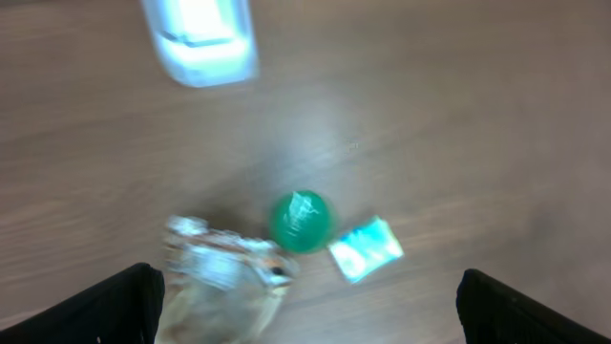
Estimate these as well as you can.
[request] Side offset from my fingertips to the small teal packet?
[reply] right: 3.0 inches
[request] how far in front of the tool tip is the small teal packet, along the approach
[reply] 9.1 inches
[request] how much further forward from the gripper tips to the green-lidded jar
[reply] 7.7 inches
